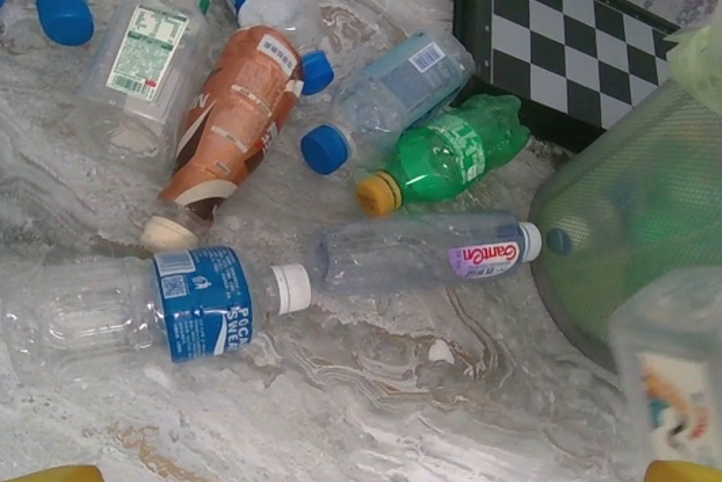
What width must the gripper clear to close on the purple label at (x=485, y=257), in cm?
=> Approximately 2.5 centimeters
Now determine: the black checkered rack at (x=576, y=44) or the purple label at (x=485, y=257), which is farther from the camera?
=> The black checkered rack
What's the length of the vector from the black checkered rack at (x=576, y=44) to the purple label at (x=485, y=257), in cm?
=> Approximately 27.6 centimeters
